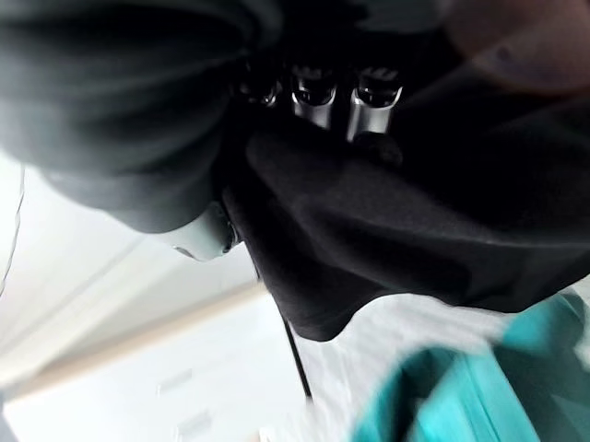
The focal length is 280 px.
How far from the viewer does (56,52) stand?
3.7 cm

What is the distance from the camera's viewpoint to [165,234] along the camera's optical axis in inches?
3.02

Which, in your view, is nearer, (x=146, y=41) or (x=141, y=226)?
(x=146, y=41)

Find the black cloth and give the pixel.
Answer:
(407, 229)

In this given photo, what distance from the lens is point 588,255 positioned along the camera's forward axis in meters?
0.086

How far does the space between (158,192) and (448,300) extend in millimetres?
89

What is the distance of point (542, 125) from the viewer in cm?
7.3

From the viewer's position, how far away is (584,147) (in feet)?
0.232

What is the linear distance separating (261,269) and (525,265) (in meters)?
0.081

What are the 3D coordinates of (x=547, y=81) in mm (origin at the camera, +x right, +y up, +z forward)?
(67, 39, 70)

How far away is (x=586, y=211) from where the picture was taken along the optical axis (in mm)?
70

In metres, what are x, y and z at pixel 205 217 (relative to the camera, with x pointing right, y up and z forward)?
(-0.023, 0.004, 0.078)

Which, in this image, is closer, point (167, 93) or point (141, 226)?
point (167, 93)

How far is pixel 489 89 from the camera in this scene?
2.95 inches

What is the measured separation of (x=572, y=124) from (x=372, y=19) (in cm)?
6.0

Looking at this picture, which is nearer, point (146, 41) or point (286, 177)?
point (146, 41)

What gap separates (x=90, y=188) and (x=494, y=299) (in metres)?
0.122

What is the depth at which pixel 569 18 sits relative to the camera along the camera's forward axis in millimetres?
62
